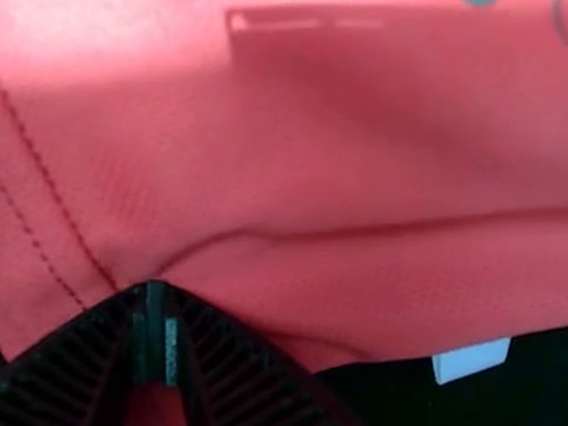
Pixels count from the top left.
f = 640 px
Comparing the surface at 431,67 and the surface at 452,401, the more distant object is the surface at 452,401.
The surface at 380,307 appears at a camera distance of 13 cm.
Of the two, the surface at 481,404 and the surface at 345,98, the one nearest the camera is the surface at 345,98.
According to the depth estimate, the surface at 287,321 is 13 cm from the camera.
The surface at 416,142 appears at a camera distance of 12 cm.
